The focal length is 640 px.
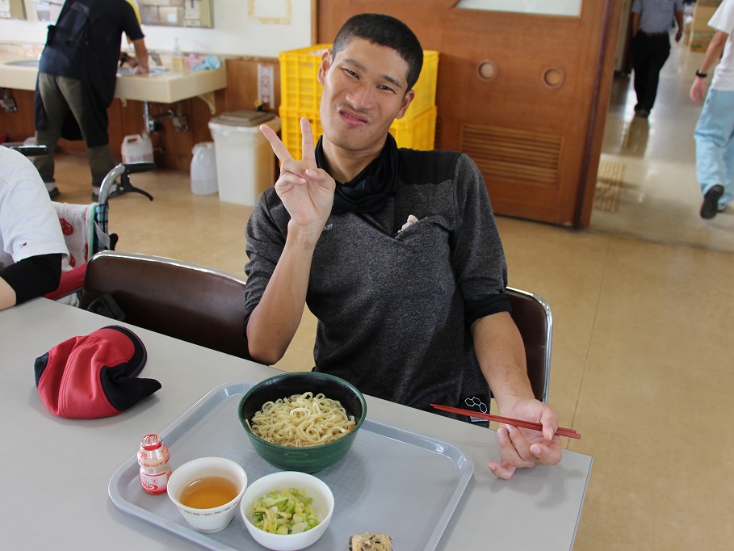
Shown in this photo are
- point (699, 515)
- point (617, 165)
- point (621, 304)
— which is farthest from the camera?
point (617, 165)

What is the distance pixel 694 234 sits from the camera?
3.85m

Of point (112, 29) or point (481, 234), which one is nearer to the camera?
point (481, 234)

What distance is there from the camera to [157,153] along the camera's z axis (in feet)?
15.9

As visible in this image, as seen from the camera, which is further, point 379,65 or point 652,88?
point 652,88

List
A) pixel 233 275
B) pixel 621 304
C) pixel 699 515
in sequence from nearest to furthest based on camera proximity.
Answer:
pixel 233 275
pixel 699 515
pixel 621 304

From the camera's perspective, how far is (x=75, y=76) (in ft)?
12.6

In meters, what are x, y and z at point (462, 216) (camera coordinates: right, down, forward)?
(0.20, -0.13, 1.36)

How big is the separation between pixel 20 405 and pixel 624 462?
1.74 meters

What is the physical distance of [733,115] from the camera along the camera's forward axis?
394cm

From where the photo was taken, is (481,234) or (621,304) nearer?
(481,234)

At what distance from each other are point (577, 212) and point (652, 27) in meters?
3.66

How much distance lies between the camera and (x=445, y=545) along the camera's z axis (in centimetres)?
85

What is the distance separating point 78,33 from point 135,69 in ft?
1.54

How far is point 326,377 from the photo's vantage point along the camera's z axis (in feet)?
3.52

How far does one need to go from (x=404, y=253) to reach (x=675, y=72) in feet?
37.6

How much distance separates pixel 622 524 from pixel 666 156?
15.3 ft

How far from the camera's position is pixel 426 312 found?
52.8 inches

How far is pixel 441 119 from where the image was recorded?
3.95m

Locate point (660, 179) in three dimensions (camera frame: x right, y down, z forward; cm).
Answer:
(229, -75, 498)

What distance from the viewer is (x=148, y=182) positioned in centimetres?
460

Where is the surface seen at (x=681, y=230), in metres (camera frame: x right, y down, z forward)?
(1.93, -0.28, 3.92)

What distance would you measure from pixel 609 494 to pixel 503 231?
2135 mm
